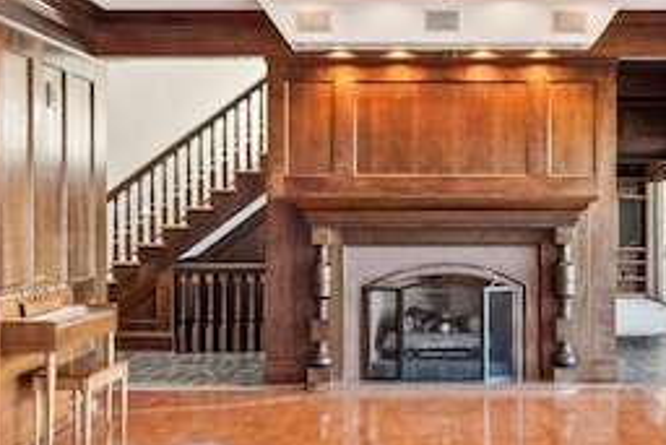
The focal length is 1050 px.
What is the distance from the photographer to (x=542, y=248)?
326 inches

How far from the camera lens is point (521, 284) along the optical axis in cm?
833

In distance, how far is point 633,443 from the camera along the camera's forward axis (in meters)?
6.01

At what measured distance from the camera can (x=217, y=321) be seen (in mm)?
10565

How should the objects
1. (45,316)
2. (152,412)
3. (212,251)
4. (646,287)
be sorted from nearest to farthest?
(45,316)
(152,412)
(212,251)
(646,287)

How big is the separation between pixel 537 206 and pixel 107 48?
11.4 feet

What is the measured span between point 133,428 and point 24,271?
1188 millimetres

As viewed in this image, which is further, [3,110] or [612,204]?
[612,204]

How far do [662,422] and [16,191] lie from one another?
4316 mm

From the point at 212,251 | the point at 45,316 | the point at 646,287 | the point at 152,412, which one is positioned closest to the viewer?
the point at 45,316

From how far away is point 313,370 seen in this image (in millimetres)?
8199

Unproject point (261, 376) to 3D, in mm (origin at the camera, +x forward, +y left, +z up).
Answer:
(8883, 584, -1287)

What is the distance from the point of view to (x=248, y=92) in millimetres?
10711

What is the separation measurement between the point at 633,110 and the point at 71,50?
5.87 m

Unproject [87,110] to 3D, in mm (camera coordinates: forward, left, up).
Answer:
(7879, 1779, 819)

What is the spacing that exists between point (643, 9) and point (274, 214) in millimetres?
3270

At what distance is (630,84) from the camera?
1022 cm

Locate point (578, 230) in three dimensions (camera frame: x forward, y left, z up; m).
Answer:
(8.28, -1.99, -0.06)

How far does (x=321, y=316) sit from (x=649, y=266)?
9.49m

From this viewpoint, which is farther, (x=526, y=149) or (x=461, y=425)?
(x=526, y=149)

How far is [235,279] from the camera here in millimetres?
10473

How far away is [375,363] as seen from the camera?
8468mm

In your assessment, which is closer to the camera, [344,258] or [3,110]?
[3,110]
